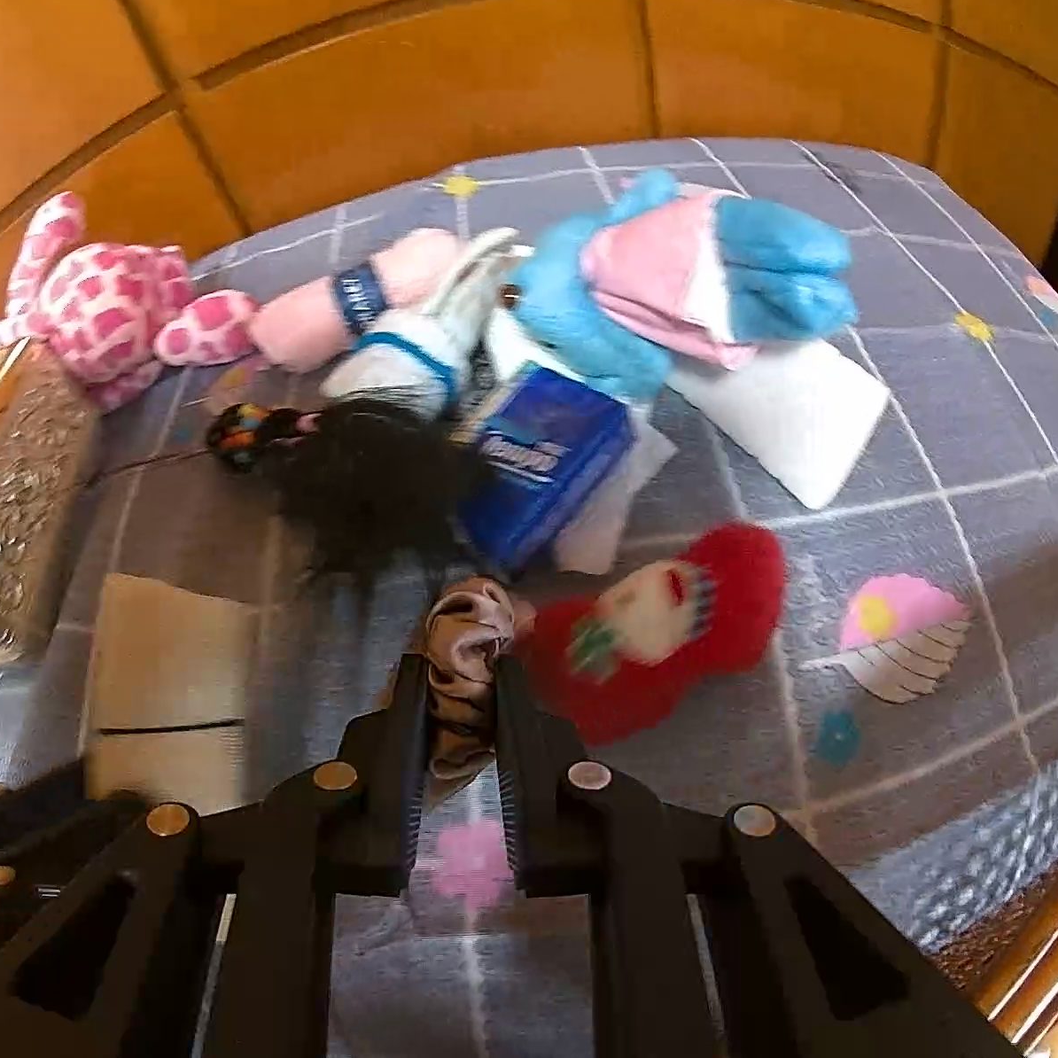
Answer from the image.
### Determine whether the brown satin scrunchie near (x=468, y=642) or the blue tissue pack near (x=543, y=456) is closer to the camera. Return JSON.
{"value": "brown satin scrunchie"}

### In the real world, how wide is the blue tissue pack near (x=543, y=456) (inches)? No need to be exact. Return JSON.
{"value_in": 2}

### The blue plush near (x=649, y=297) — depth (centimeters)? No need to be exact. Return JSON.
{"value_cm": 16}

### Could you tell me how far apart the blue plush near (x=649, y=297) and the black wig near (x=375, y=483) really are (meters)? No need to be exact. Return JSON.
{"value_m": 0.11}

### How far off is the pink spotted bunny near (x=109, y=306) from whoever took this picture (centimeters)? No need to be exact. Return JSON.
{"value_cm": 25}

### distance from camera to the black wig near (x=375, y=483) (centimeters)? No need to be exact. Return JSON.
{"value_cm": 18}

